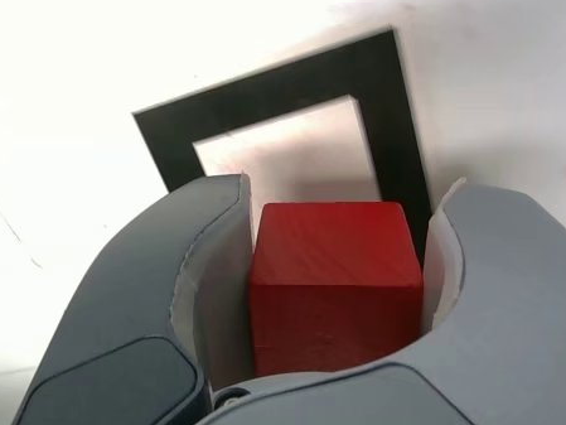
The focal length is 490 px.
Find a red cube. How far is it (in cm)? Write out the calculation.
Position in the image: (323, 326)
Endpoints: (249, 289), (421, 287)
Span in the image = √((421 - 249)² + (289 - 287)²) = 172 px
True span ≈ 3.8 cm
Distance = focal length × true span / span in the image = 490 × 3.8 / 172 = 10.8 cm
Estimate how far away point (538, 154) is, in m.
0.17
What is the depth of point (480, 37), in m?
0.16
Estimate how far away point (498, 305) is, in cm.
7.1
